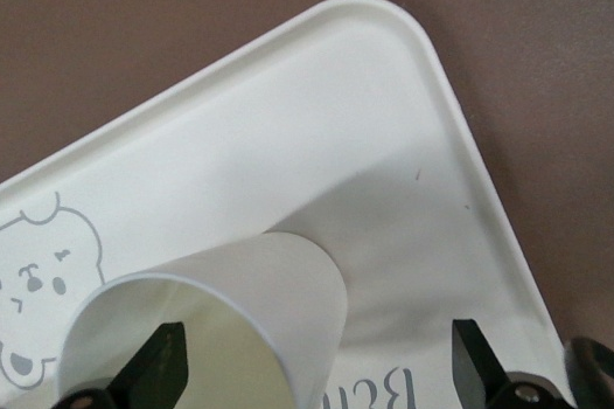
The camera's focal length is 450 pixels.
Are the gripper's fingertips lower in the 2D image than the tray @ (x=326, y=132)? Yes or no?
Yes
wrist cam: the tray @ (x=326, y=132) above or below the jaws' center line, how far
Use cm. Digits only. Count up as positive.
+6.9
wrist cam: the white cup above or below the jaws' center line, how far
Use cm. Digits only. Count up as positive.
+2.5
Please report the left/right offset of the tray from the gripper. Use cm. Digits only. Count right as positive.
+0.2
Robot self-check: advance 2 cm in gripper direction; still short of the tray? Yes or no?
Yes
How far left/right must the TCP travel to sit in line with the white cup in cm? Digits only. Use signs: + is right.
-1.3
